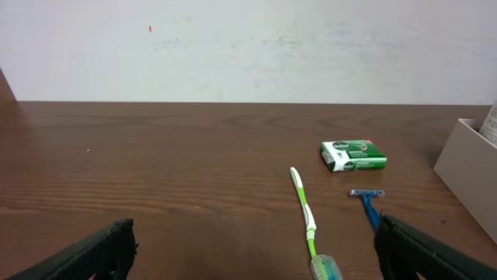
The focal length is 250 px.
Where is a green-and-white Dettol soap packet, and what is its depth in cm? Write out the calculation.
Pixel: (354, 155)
Edge pixels: (322, 157), (382, 153)
Size in pixels = sqrt((382 - 322)^2 + (157 - 153)^2) = 60 px
Real size: about 9.3 cm
Depth = focal length * real size / size in pixels = 250 * 9.3 / 60 = 38.8 cm
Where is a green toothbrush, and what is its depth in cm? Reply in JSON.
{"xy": [321, 264], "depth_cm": 24.8}
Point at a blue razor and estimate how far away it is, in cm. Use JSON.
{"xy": [366, 194], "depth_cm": 33.9}
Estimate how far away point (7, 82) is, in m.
0.58
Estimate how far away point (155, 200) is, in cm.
33.5
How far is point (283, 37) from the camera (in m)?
0.54
